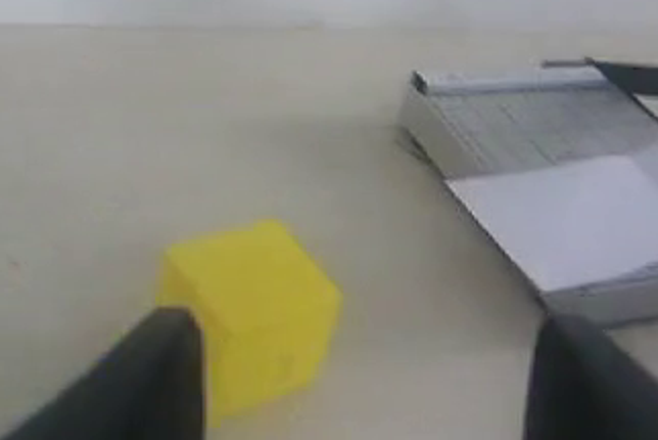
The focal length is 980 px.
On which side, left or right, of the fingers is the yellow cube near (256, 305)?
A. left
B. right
A
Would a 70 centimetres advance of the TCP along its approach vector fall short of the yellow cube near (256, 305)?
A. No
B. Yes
A
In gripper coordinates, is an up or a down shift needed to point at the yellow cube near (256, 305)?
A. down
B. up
A
